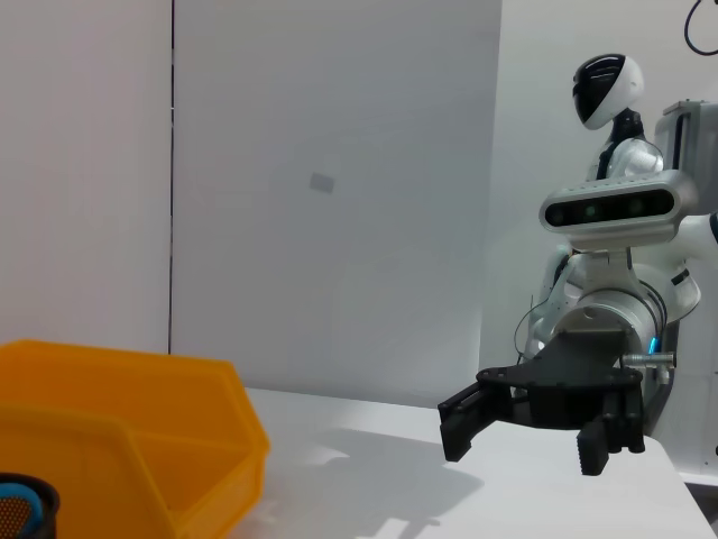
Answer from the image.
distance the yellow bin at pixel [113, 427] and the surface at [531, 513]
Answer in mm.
About 341 mm.

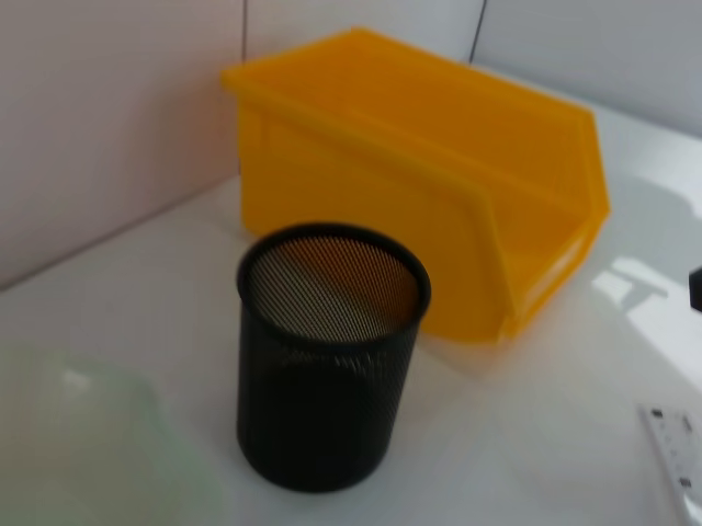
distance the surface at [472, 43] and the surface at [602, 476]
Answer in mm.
About 605 mm.

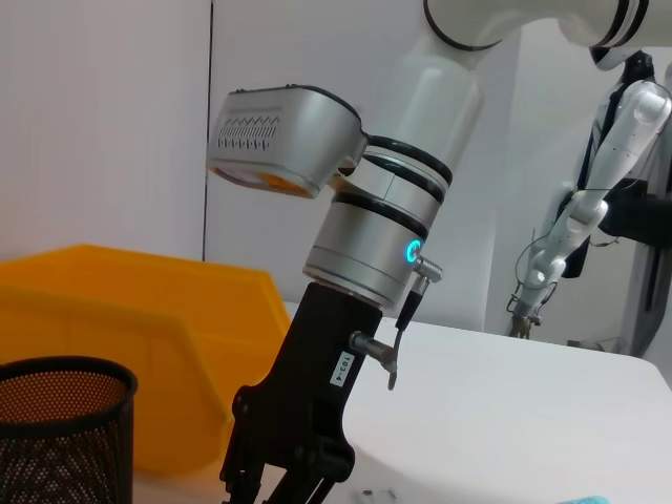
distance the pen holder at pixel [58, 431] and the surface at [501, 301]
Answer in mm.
About 2244 mm.

